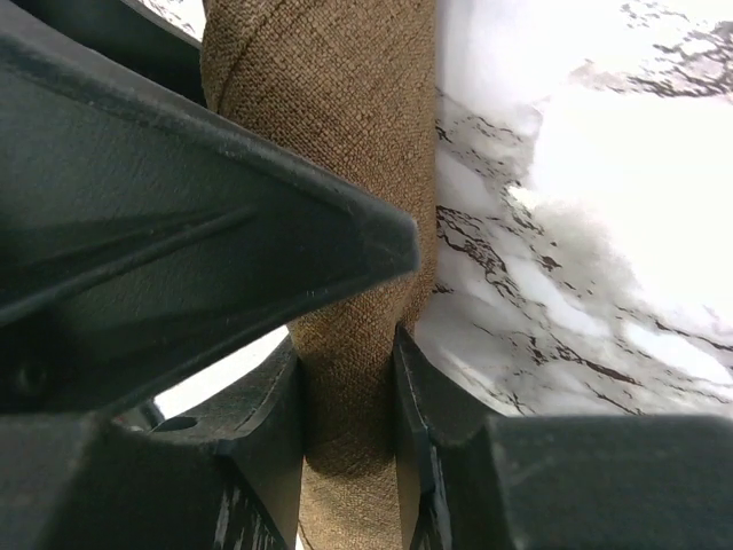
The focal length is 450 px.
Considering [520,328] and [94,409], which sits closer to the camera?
[94,409]

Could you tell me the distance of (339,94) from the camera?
0.10m

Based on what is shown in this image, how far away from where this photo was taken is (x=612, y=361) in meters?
0.12

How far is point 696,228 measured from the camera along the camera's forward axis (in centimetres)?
9.4

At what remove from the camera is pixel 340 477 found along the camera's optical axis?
0.411 feet

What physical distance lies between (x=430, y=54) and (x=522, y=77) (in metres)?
0.02

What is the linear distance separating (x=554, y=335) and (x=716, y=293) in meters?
0.04

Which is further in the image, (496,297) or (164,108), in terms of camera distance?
(496,297)

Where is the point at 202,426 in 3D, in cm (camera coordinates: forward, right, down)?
(7.0, -2.6, 2.3)

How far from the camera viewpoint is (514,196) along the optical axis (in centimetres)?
11.7

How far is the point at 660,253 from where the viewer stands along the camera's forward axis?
100mm

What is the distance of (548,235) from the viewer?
0.378 feet

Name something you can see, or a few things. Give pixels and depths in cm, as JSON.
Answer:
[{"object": "napkin", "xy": [333, 116], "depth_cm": 9.7}]

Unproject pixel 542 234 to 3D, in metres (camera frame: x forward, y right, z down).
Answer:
(0.116, 0.045, -0.011)

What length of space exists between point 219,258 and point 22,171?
29mm

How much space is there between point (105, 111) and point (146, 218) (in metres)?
0.02

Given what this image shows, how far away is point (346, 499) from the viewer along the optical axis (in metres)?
0.13

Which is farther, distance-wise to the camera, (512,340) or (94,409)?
(512,340)
